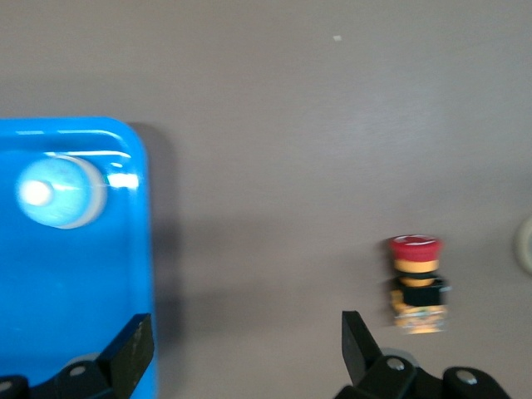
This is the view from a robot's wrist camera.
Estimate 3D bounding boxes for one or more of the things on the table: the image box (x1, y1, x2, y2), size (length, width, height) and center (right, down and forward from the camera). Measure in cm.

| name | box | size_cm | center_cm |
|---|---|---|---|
| red emergency stop button | [391, 234, 442, 262] | [3.6, 1.8, 3.1] | [12.5, 4.0, 27.1] |

